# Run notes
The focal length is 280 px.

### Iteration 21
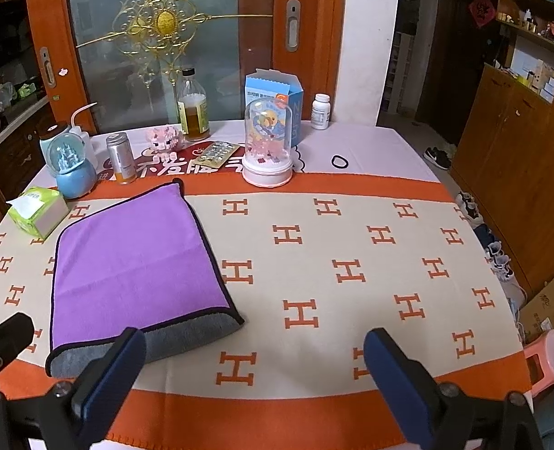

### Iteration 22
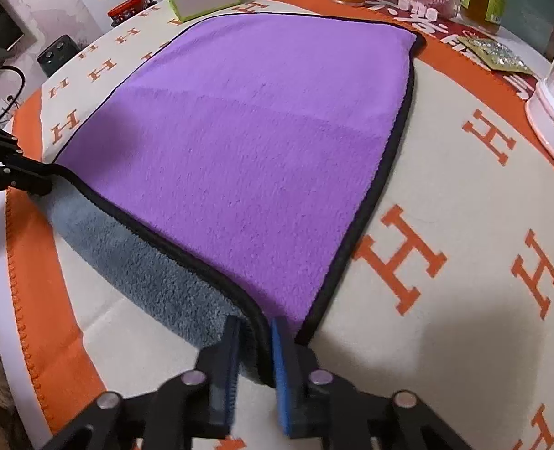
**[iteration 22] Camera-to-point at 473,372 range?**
about 10.9 cm

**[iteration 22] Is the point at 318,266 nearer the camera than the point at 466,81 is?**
yes

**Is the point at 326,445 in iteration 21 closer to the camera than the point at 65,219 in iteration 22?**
no

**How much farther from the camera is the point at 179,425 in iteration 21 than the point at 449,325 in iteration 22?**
12.5 cm

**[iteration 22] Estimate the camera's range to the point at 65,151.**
about 22.2 cm

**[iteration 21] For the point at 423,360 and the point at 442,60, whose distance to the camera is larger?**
the point at 442,60

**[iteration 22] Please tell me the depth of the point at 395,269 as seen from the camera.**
about 14.0 cm

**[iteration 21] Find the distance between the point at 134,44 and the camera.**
about 62.2 cm

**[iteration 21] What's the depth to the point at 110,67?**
about 65.7 cm

